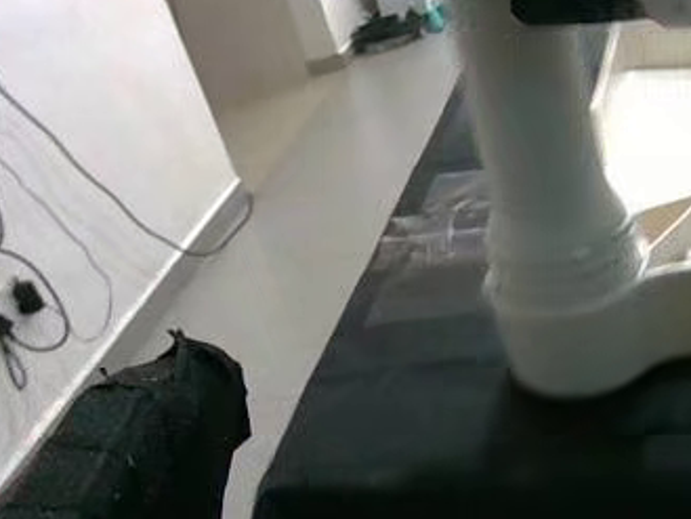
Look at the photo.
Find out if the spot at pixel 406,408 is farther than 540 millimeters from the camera No.
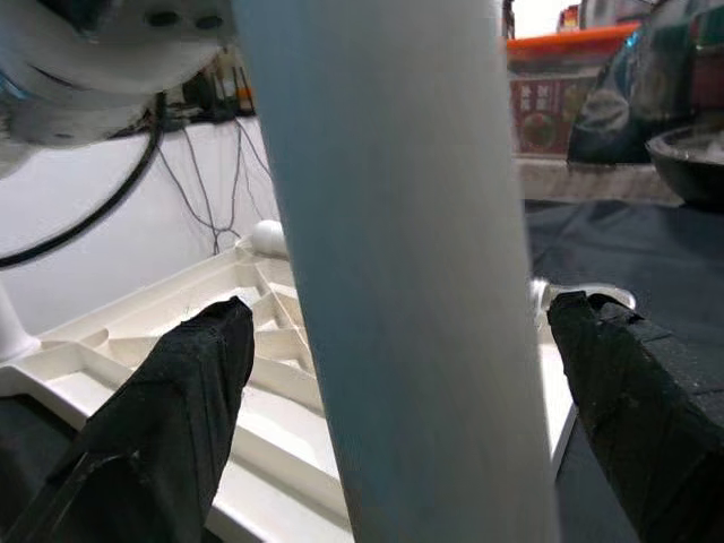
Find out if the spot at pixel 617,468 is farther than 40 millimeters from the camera Yes.
